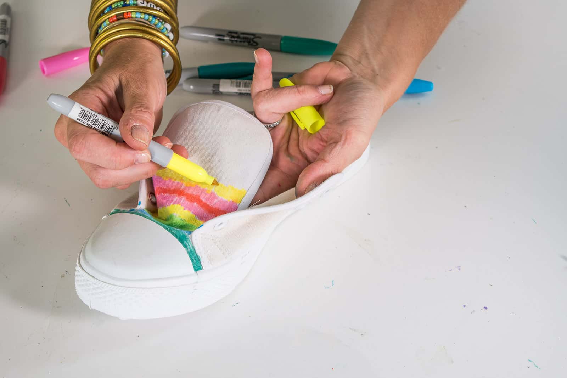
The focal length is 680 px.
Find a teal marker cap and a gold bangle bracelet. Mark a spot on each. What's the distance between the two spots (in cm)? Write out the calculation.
Teal marker cap: pixel (226, 70), depth ≈ 63.1 cm
Gold bangle bracelet: pixel (144, 34), depth ≈ 52.7 cm
Gap across the image ≈ 5.6 cm
Depth gap = 63.1 - 52.7 = 10.4 cm
Total distance = √(gap across the image² + depth gap²) = √(5.6² + 10.4²) = 11.8 cm
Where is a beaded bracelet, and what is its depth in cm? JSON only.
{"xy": [138, 18], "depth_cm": 53.0}
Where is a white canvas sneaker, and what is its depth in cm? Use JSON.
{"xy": [204, 252], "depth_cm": 48.6}
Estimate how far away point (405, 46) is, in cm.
57.0
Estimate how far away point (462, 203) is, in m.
0.549
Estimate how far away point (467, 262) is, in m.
0.517
